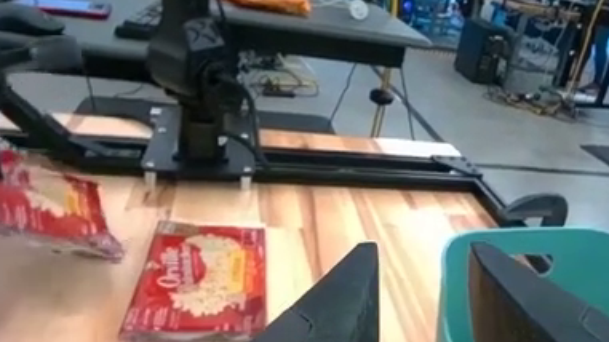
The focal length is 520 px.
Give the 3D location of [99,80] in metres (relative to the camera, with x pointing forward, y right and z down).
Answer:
(0.931, -0.340, -0.153)

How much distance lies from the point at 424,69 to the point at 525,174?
2243 millimetres

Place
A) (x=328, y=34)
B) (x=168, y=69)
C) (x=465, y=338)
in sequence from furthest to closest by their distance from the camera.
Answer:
1. (x=328, y=34)
2. (x=168, y=69)
3. (x=465, y=338)

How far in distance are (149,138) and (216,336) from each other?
363 mm

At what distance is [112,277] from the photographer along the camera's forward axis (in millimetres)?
463

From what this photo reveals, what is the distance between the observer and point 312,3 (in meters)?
1.067

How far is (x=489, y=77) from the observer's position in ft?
14.930

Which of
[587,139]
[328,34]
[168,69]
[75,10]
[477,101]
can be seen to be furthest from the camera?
[477,101]

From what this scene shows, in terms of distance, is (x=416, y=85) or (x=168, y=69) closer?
(x=168, y=69)

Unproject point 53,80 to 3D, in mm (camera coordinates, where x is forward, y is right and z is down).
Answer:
(929, -412, -151)

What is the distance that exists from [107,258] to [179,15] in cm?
25.0

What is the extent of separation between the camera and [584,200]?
101.82 inches

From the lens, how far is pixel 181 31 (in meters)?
0.555

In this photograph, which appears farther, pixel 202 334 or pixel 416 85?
pixel 416 85

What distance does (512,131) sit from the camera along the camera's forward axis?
347.8cm

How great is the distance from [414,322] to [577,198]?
2553 mm

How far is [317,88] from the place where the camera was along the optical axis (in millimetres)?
3528

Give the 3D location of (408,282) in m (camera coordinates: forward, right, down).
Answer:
(0.495, 0.102, 0.109)

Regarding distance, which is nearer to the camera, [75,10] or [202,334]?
[202,334]

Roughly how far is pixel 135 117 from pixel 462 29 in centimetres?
449.0

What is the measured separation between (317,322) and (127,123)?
739 millimetres

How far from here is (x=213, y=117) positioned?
61.4 cm

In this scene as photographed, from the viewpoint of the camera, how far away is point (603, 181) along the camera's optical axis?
2.867 meters
